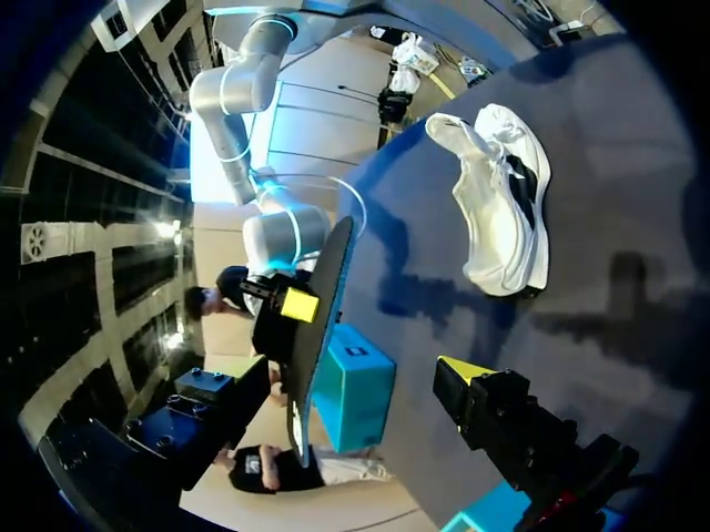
does the camera sit more than 60 cm from the point at (x=345, y=313)

Yes.

Between the point at (x=183, y=238) and the insole at (x=336, y=266), how far is it? Answer in a sentence.

The 3D distance between the insole at (x=336, y=266) and the point at (x=183, y=238) comes to 606 cm.

Now determine: the insole at (x=336, y=266) or the point at (x=340, y=335), which is farther from the camera? Answer in a sentence.

Looking at the insole at (x=336, y=266) and the point at (x=340, y=335), the one further back is the point at (x=340, y=335).

Estimate the camera's range to the point at (x=198, y=349). Answer in a sentence.

Measured from the camera, the point at (x=198, y=349) is 502 cm away.

What's the z-distance of the point at (x=183, y=238) from the camera? Answer in a sentence.

From the lens, the point at (x=183, y=238) is about 457 cm away.

